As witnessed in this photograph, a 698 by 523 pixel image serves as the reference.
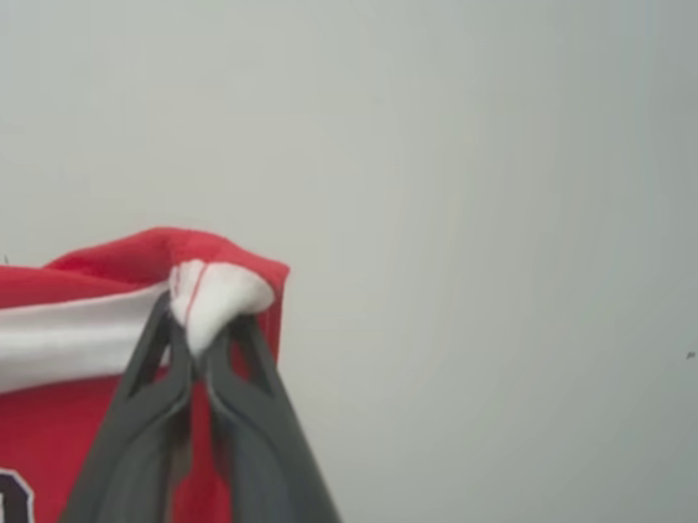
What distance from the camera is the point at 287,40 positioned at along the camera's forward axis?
46.1 centimetres

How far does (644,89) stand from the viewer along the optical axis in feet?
1.55

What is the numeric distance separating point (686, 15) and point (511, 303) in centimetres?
22.7

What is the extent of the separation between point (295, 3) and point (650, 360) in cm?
37.5

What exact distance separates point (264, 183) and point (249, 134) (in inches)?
1.55

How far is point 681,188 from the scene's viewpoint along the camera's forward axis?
481 millimetres

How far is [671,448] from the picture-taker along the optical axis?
0.51m

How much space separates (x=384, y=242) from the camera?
19.04 inches

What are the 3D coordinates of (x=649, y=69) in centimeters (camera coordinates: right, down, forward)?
(20.3, -13.2, 47.2)

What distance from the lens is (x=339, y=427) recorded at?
19.95 inches

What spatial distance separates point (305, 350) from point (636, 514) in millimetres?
288

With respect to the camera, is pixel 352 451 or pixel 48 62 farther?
pixel 352 451

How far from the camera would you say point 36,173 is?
1.507 ft

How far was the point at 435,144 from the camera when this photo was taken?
1.558 feet

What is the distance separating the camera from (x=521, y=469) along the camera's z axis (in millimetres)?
512

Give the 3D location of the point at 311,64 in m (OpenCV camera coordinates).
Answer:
(-0.029, -0.147, 0.464)

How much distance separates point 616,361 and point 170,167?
371mm

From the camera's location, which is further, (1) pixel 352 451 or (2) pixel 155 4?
(1) pixel 352 451

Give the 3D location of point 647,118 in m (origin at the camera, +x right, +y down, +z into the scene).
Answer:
(0.205, -0.100, 0.476)

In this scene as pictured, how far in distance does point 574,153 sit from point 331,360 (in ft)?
0.77
